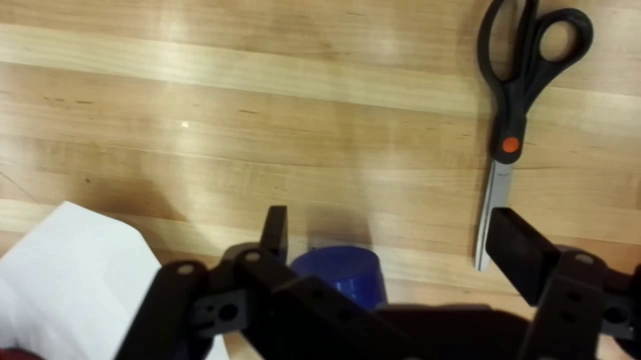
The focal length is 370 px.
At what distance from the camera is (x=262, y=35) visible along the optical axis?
0.247 m

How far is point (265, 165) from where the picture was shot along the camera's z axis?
0.270 metres

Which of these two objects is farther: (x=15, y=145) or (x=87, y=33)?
(x=15, y=145)

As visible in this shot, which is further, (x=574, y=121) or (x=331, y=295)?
(x=574, y=121)

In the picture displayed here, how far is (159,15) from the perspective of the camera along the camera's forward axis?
246 millimetres

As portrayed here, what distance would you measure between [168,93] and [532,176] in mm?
267

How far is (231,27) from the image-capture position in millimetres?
246

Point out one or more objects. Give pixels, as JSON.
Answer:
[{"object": "blue cup", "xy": [351, 272]}]

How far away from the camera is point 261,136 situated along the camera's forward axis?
264 millimetres

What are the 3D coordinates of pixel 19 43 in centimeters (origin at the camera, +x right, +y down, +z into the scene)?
(-20.9, -9.5, 25.5)

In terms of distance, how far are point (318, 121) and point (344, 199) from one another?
0.061 m

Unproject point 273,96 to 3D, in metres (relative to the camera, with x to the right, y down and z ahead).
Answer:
(-0.033, -0.059, 0.257)

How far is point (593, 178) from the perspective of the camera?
26.6 centimetres

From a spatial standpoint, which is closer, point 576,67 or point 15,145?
point 576,67

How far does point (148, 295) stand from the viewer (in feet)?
0.311

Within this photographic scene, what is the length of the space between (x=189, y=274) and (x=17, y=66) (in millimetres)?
259

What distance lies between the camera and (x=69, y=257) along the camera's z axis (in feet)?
0.965

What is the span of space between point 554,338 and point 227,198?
0.235 meters
